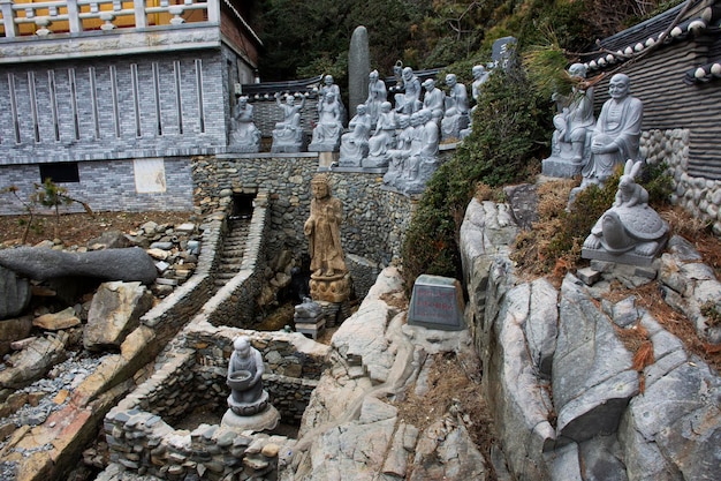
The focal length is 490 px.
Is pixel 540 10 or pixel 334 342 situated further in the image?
pixel 540 10

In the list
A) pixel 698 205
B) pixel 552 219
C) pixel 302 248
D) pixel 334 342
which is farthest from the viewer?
pixel 302 248

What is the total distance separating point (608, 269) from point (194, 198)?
1461cm

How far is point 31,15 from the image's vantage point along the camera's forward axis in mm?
15812

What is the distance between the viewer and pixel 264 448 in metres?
6.96

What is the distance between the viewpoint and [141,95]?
1650 cm

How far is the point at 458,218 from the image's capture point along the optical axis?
322 inches

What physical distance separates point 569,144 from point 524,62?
7.02ft

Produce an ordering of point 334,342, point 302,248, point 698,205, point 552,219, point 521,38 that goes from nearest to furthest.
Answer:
point 698,205
point 552,219
point 334,342
point 521,38
point 302,248

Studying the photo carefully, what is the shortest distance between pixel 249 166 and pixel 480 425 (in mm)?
13165

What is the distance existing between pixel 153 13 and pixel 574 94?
584 inches

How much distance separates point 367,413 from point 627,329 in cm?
297

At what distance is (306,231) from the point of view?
11.3 metres

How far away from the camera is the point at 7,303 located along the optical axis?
10703 mm

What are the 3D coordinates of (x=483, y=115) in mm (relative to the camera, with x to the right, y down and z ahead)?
(2343, -2376, 9289)

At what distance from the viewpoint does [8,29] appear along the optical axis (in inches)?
627

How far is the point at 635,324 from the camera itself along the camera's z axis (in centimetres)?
389

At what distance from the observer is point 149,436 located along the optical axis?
7.73 meters

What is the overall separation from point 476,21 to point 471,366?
17.6m

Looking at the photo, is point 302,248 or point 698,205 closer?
point 698,205

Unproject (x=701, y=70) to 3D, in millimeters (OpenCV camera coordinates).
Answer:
(3548, -1759, 5051)

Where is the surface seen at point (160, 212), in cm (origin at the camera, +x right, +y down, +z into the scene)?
(-686, -95, 1669)

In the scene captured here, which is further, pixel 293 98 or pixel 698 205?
pixel 293 98
